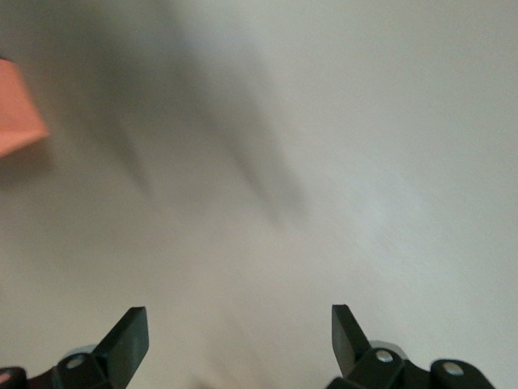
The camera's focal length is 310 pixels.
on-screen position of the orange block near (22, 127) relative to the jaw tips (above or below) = above
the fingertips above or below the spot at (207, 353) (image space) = above
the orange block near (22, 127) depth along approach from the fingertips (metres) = 0.093
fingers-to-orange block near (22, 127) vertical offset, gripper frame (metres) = up: 0.103
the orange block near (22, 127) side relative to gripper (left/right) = left
